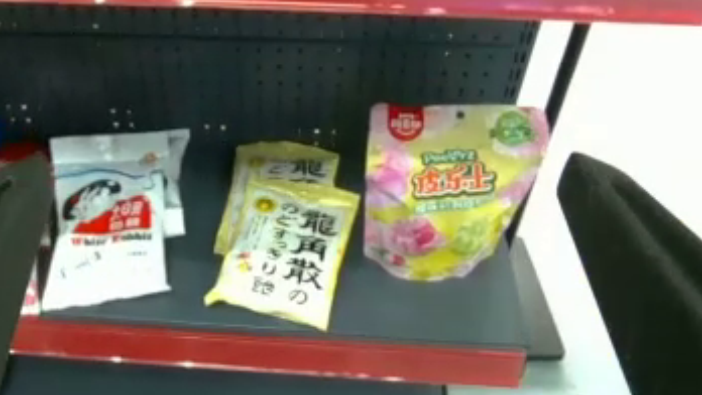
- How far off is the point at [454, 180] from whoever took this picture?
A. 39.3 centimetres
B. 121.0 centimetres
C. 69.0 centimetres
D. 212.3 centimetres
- C.
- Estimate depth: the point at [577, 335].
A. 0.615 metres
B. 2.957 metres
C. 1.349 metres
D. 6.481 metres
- C.
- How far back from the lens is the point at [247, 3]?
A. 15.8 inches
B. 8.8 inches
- A.
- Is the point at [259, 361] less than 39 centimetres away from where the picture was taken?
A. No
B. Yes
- A.
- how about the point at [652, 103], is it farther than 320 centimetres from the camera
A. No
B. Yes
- A.
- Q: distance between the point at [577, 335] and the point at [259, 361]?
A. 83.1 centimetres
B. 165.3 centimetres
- A.
